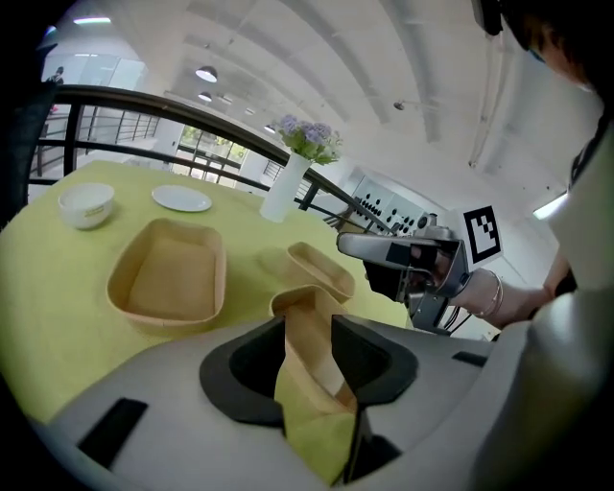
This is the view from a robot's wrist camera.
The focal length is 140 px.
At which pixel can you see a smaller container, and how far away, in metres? (320,268), 0.36 metres
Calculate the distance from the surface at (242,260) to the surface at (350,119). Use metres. Approx. 5.66 metres.
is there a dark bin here No.
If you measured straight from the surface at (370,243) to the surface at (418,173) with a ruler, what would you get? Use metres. Approx. 4.37 metres.
